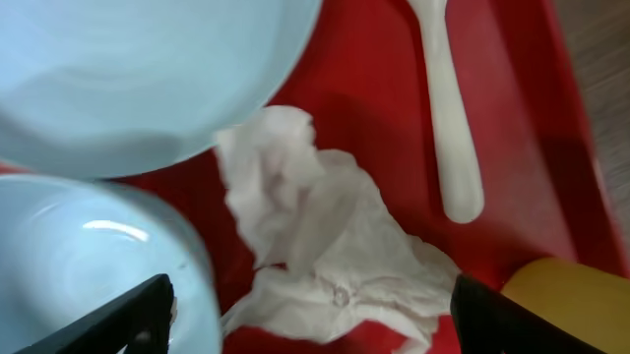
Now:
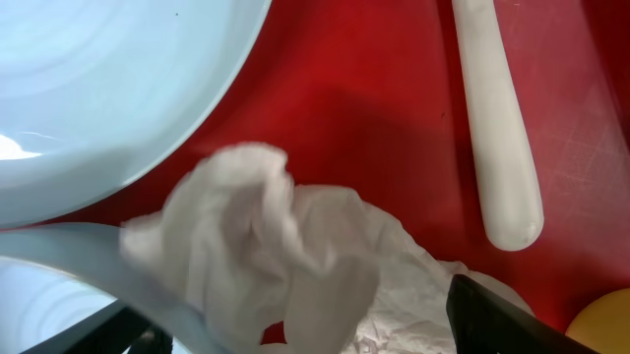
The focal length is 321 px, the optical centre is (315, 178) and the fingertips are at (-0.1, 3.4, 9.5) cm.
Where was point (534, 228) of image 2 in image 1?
[476, 207]
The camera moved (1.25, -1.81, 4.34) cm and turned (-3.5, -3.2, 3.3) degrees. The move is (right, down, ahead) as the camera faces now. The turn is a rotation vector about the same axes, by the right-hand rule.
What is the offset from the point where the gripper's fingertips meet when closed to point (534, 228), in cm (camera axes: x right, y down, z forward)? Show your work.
Same point in image 1: (476, 207)
Lens distortion: small
Without the rotation = (476, 207) rotated by (3.5, 3.2, -3.3) degrees = (499, 178)
Parallax in y = 178 − 228 = -50 px
Pixels from centre = 178 − 178 = 0 px
Depth = (focal length × move down − pixels from centre × move ahead) / parallax = (321 × (-1.81) − 0 × 4.34) / (-50) = (-581.01 − 0) / (-50) = -581.01 / (-50) = 11.6 cm
Right of the camera = (x − centre x) × depth / focal length = (534 − 315) × 11.6 / 321 = 7.9 cm
Down from the camera = (y − centre y) × depth / focal length = (228 − 178) × 11.6 / 321 = 1.8 cm
Offset = (right, down, depth) − fingertips = (7.9, 1.8, 11.6) − (-0.1, 3.4, 9.5) = (8.0, -1.6, 2.1) cm
Is that point where the fingertips would close? no
